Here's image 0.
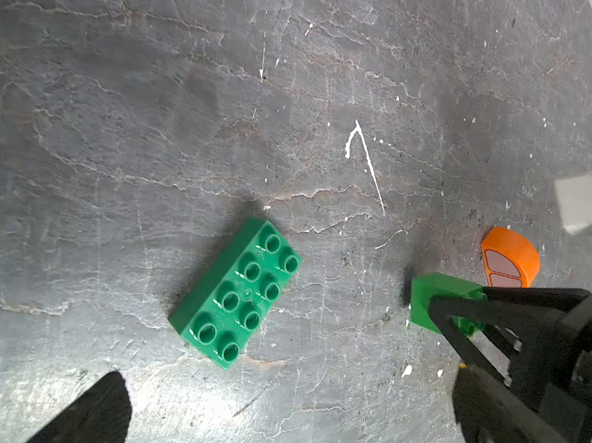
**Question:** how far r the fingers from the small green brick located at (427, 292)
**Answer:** 18.5 centimeters

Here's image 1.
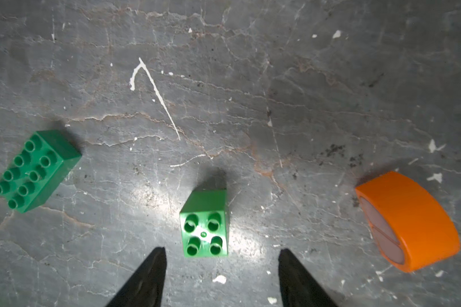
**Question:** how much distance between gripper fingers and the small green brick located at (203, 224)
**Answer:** 4.1 centimeters

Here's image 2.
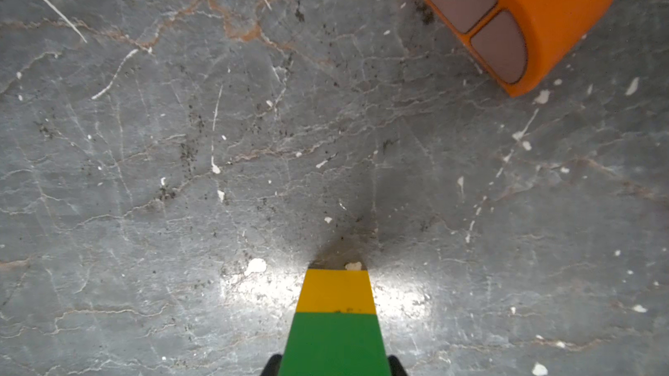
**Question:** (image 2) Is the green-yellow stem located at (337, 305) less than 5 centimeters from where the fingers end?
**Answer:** yes

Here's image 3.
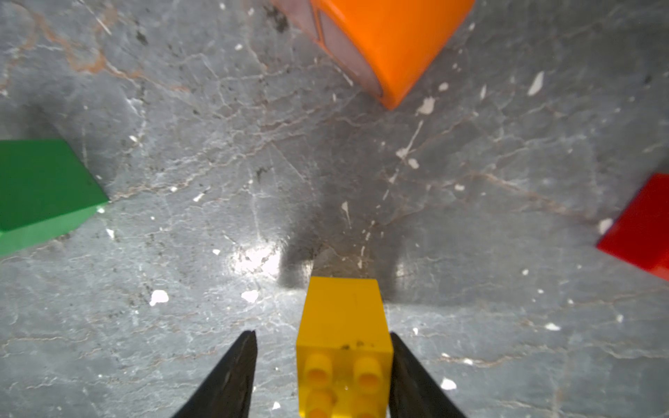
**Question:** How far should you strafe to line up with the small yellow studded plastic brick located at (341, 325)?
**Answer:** 0.7 centimeters to the right

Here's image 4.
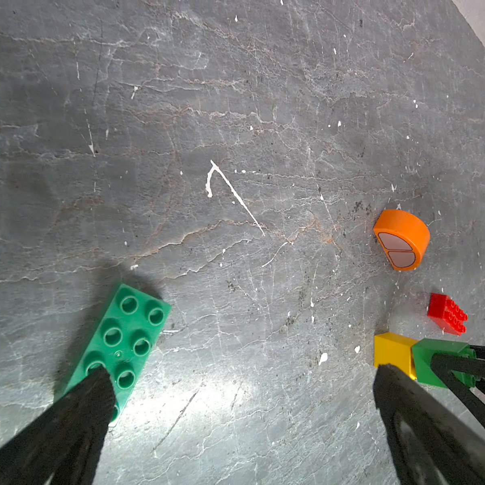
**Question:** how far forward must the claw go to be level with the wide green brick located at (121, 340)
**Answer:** 3.9 centimeters

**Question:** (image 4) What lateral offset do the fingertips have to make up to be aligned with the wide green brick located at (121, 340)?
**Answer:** 6.5 centimeters to the left

